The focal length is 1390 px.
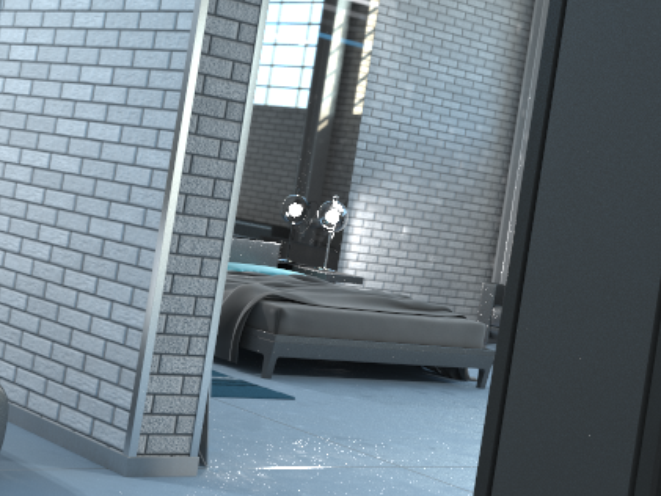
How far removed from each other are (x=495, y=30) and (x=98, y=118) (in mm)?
7872

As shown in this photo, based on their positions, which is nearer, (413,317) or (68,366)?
(68,366)

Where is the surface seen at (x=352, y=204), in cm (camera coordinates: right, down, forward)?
(18, -36, 1172)

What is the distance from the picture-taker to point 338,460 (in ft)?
19.4

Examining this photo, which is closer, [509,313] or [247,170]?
[509,313]

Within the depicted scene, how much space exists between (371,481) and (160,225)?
4.71 feet

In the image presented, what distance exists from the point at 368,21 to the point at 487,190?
2.28 metres

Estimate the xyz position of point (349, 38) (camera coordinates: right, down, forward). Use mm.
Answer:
(153, -1698, 11238)

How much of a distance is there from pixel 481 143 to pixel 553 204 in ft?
40.4

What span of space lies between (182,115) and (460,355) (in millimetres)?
4544

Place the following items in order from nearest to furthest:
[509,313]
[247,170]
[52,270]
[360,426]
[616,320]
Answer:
[616,320] → [509,313] → [52,270] → [360,426] → [247,170]

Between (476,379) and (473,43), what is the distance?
3913 millimetres

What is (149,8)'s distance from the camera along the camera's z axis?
5087mm

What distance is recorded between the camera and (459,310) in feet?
42.0

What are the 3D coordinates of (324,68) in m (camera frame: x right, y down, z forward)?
(-0.05, -1.44, 11.10)

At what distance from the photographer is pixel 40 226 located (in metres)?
5.50

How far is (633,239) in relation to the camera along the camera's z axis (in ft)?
1.56

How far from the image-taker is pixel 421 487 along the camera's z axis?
5.66 meters

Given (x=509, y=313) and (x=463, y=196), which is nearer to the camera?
(x=509, y=313)

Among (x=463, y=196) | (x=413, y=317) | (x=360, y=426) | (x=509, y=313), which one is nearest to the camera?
(x=509, y=313)

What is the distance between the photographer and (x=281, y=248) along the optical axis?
1106cm

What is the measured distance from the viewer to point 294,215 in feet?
36.4

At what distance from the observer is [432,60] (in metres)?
12.1
